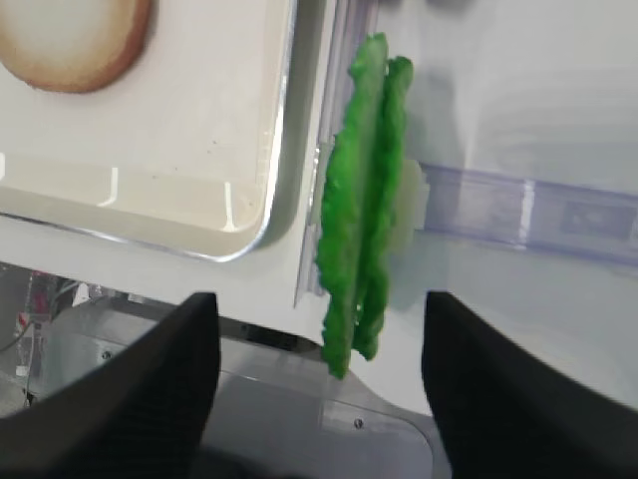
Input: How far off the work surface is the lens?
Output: It's 9.8 inches up.
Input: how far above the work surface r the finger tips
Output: I'd estimate 5.4 inches.
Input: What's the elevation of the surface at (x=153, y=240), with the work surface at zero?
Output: Its height is 0.8 inches.
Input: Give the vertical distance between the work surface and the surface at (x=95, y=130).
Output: It's 0.0 inches up.
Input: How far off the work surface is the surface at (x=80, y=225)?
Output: It's 0.7 inches up.
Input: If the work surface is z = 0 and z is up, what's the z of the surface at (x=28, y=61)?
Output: It's 0.6 inches up.
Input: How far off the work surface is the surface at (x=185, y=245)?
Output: It's 0.8 inches up.
